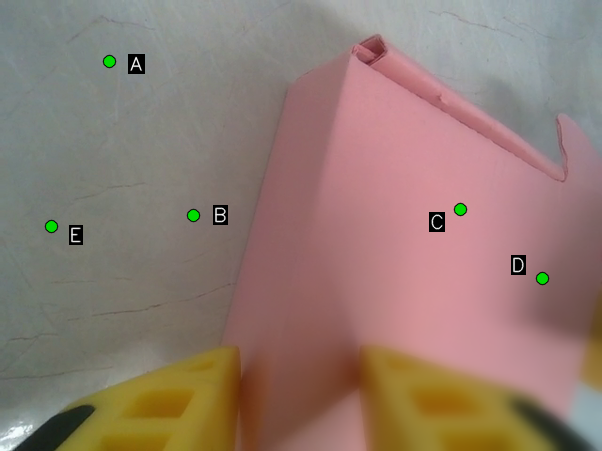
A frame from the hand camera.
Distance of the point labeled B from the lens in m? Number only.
0.108
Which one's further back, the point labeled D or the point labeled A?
point labeled D
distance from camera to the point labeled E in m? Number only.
0.090
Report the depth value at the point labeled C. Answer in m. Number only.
0.108
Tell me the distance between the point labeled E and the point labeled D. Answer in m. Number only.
0.157
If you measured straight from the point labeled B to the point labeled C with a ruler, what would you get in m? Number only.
0.078
